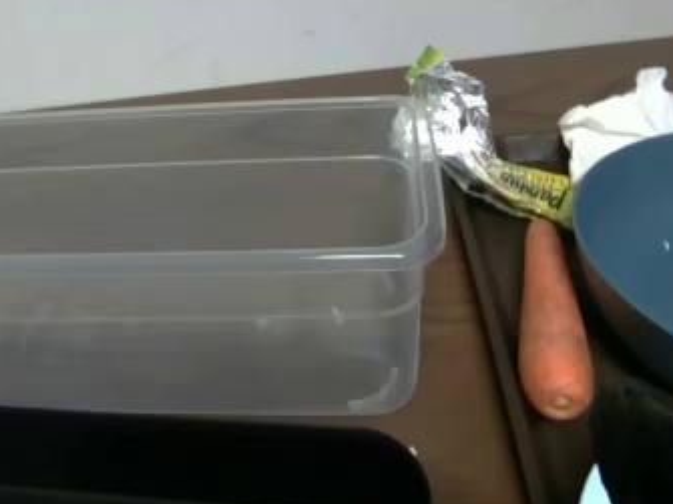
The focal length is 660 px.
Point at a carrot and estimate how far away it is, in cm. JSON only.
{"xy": [557, 380], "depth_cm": 25.6}
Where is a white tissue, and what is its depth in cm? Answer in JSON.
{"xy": [647, 113], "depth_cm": 42.4}
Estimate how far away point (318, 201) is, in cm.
36.1
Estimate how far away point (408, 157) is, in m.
0.306
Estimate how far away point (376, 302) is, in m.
0.241
